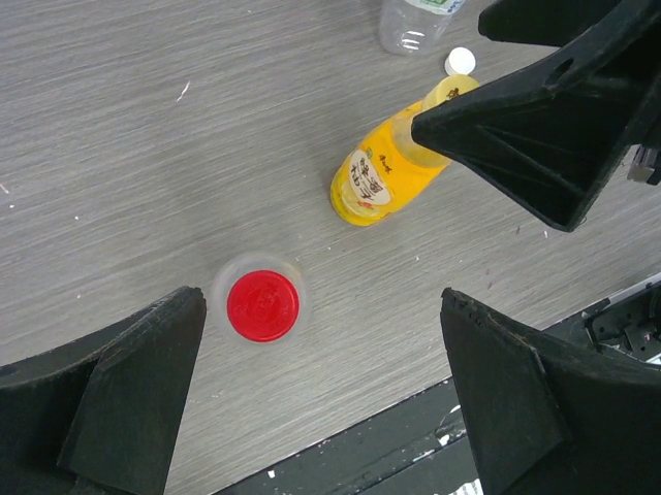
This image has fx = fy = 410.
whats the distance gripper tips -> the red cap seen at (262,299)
About 3.6 centimetres.

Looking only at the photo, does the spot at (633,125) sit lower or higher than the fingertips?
In the photo, the spot at (633,125) appears higher than the fingertips.

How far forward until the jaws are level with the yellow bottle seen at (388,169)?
Still 13.5 centimetres.

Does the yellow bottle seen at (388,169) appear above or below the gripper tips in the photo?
In the photo, the yellow bottle seen at (388,169) is above the gripper tips.

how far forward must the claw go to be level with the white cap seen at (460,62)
Estimated 36.4 centimetres.

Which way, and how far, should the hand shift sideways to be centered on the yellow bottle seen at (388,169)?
Close to 4.3 centimetres right.

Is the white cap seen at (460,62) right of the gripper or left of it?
Right!

